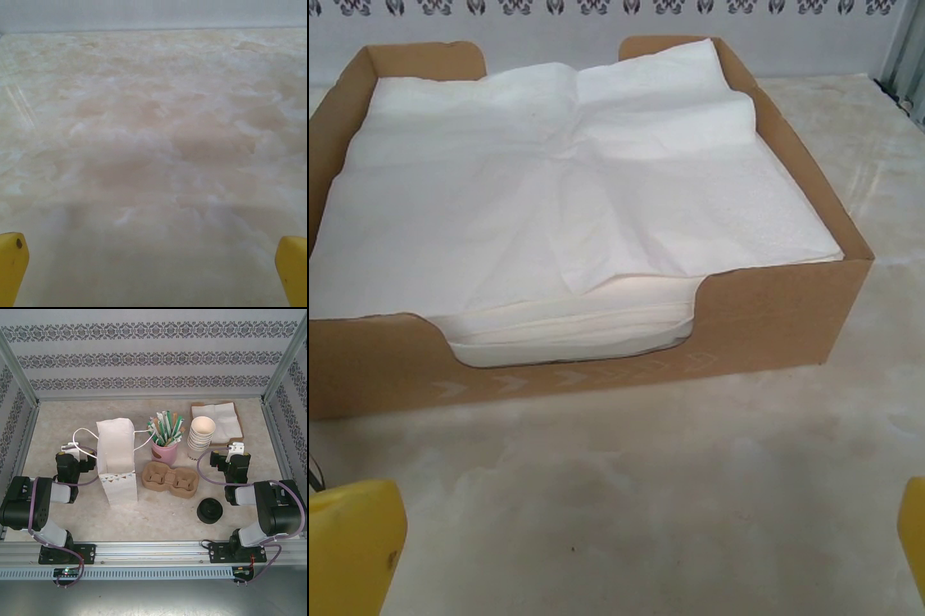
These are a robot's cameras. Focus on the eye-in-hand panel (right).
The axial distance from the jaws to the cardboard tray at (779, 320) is 0.095m.
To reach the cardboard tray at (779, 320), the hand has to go right.
